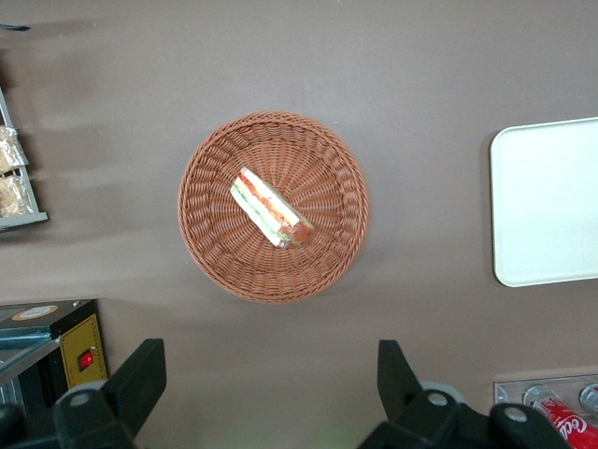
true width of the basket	29.1 centimeters.
